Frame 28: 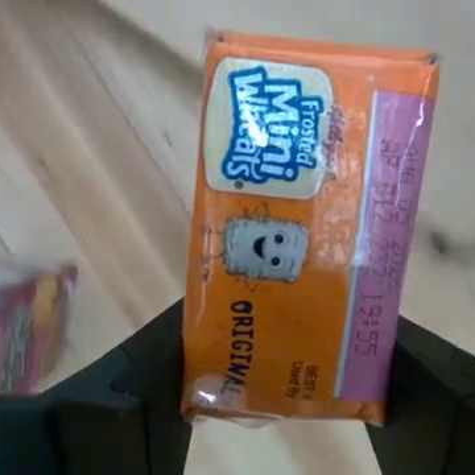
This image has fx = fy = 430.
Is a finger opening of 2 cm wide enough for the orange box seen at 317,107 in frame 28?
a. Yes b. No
b
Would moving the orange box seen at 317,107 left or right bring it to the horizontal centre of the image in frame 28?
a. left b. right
a
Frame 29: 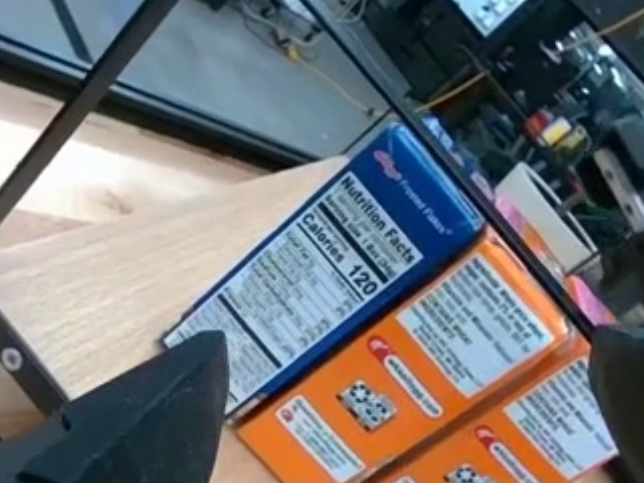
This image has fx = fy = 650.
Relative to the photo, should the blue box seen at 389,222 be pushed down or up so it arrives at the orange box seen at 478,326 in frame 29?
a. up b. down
b
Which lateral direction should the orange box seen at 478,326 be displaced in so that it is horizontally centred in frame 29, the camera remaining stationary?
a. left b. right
a
